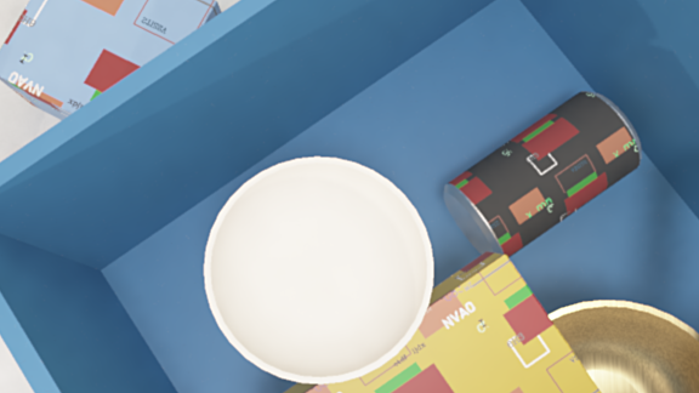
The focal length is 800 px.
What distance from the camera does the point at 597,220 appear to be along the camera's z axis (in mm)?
593

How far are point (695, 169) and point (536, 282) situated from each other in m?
0.129

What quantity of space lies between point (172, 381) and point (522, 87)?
0.339 m

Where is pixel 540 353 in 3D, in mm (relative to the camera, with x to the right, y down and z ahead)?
(99, 82, 422)

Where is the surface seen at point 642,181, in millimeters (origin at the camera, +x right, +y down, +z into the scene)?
(213, -11, 598)

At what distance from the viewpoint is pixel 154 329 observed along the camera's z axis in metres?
0.583

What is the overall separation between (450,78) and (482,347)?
0.852ft

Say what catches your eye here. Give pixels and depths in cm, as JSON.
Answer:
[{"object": "box", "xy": [94, 27], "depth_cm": 55.4}, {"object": "bowl", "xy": [318, 269], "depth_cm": 43.5}, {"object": "can", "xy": [544, 174], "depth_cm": 53.3}]

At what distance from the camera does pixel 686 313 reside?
57.7cm

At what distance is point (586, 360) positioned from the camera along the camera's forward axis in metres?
0.497

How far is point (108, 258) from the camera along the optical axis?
1.908 feet

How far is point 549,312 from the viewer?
1.901ft

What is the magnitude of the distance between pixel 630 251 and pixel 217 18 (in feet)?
1.149

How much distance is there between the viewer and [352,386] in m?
0.415

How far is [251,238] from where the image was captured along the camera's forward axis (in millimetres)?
431
